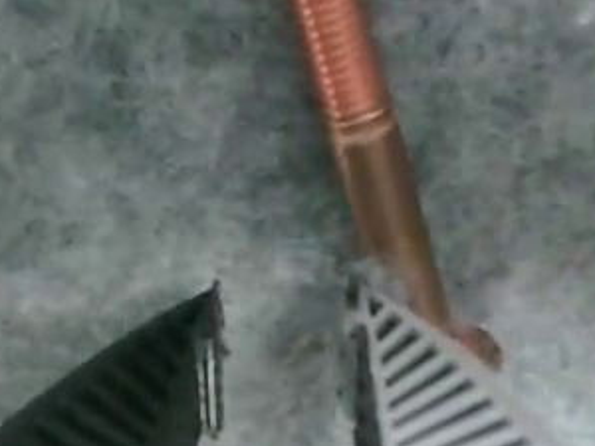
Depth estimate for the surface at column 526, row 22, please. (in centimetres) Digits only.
12.7
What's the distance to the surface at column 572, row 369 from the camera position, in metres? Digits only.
0.154
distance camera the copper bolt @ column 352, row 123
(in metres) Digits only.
0.130
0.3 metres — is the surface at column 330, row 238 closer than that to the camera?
Yes.
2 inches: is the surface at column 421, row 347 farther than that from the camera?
Yes.
